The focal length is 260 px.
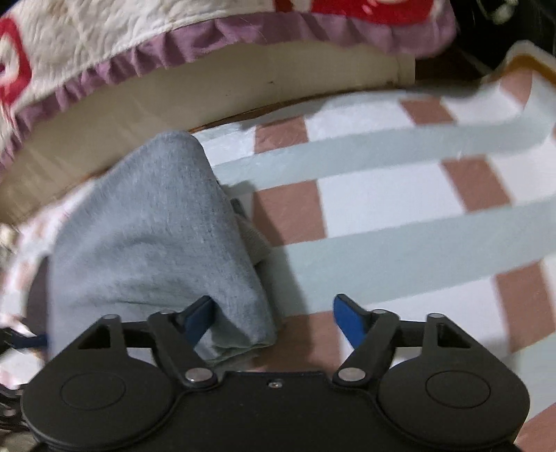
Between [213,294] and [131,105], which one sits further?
[131,105]

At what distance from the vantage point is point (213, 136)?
1.032 feet

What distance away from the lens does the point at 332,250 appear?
0.18 m

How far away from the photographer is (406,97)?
0.25m

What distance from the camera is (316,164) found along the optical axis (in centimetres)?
22.4

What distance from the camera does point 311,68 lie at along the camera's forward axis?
280mm

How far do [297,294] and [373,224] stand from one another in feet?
0.25

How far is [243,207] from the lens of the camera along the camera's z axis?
225 millimetres

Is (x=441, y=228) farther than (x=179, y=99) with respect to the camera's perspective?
No

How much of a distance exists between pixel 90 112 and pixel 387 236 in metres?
0.49

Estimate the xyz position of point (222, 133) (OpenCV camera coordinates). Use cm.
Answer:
(-6.5, -13.4, 31.2)

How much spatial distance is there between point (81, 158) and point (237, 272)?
0.52 meters

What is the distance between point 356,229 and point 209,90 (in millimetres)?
290

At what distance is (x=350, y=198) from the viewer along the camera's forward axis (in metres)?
0.20

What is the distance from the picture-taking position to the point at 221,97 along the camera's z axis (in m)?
0.33

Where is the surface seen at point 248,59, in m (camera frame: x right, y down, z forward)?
(-0.031, -0.229, 0.274)

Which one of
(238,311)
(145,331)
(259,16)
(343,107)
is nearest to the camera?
(145,331)

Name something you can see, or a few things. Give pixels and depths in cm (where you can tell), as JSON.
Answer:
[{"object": "purple-frilled quilt", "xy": [146, 56]}, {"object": "checked blanket", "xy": [400, 209], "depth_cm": 17.6}]
